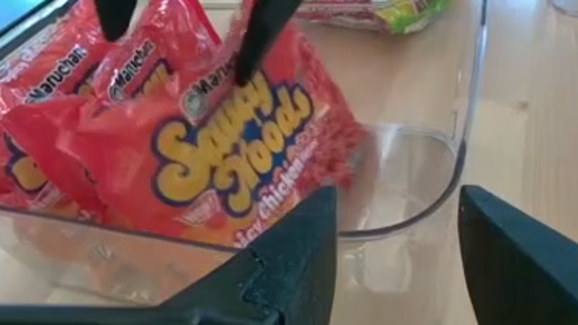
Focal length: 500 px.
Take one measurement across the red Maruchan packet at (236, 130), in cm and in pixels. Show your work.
Actual size ≈ 12.1 cm
Edge pixels: (118, 220), (321, 66)
Apparent size = sqrt((321 - 118)^2 + (220 - 66)^2) = 255 px
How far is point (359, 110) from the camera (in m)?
0.354
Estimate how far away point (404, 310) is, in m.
0.244
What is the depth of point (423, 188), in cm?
29.7
